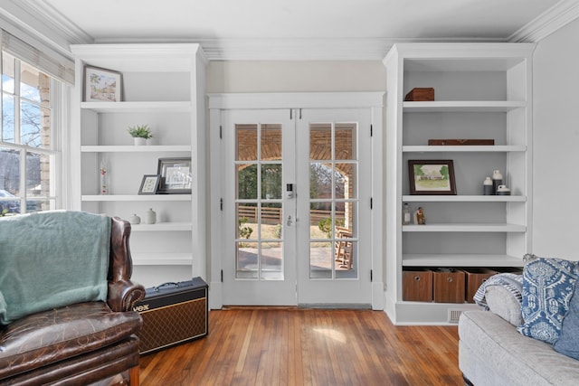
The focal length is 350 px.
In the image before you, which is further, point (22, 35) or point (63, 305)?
point (22, 35)

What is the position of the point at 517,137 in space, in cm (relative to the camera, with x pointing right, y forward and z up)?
(210, 325, 51)

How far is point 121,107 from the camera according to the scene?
321 centimetres

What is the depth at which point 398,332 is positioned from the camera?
2951 mm

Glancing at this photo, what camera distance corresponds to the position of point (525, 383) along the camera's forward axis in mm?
1483

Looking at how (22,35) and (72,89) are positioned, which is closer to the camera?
(22,35)

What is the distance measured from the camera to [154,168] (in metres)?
3.46

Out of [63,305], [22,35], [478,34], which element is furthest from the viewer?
[478,34]

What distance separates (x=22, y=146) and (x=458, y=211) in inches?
152

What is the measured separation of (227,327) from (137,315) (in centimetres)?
118

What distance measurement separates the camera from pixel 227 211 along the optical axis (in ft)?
11.5

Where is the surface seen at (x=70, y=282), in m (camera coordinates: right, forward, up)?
(-1.35, 2.17, -0.55)

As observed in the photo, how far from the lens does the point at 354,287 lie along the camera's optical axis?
3.49 meters

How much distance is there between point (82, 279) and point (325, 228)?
6.89 feet

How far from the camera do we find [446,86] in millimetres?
3457

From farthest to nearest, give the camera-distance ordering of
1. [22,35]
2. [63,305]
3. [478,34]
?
[478,34] → [22,35] → [63,305]

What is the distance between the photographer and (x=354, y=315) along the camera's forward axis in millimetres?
3295

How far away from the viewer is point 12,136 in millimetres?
2727

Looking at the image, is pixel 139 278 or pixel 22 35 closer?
pixel 22 35

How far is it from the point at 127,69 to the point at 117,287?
2.17 m

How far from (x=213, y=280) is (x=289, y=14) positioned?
2.50 m

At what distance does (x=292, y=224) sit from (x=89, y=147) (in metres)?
1.98

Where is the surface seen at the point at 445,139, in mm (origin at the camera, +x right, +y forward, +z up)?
(1435, 3252, 491)
